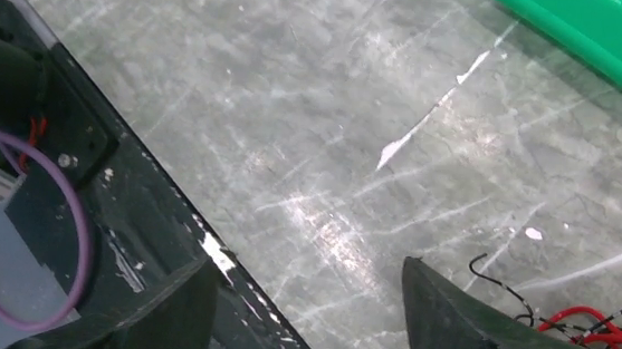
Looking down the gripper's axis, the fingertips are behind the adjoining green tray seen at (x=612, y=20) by 9.9cm.
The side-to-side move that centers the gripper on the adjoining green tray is 12.6cm right.
